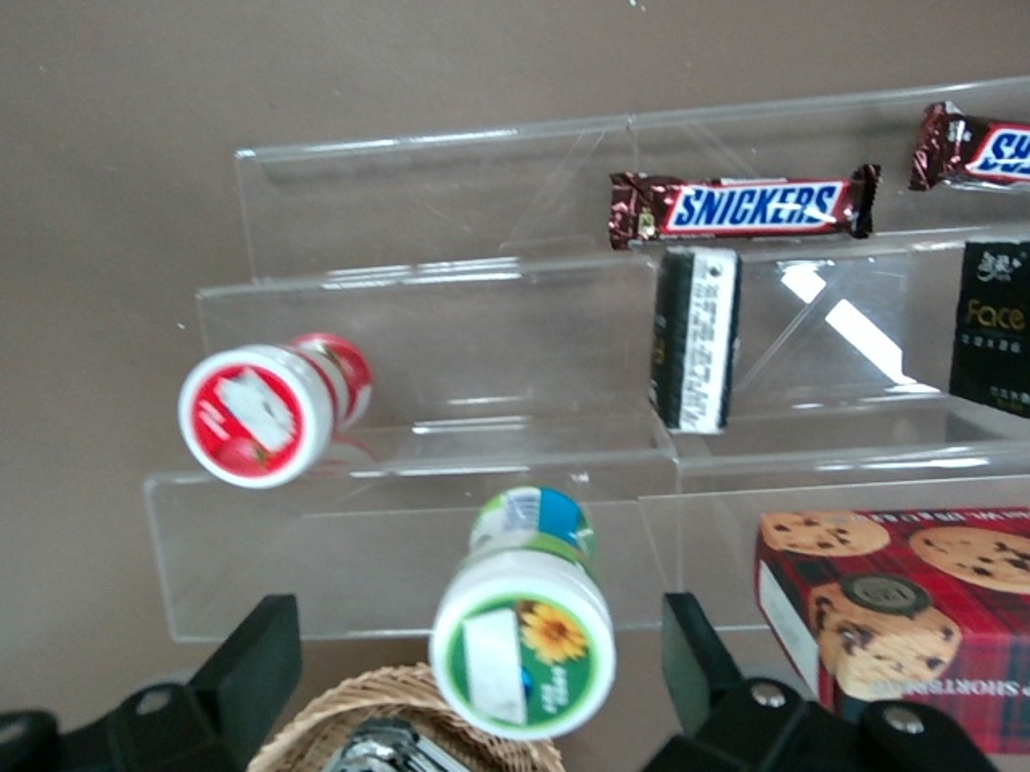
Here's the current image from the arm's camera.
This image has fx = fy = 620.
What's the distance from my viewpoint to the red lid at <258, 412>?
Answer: Around 23.7 cm.
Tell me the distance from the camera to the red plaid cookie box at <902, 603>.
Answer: Around 18.7 cm.
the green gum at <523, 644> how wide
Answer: Around 5.1 cm.
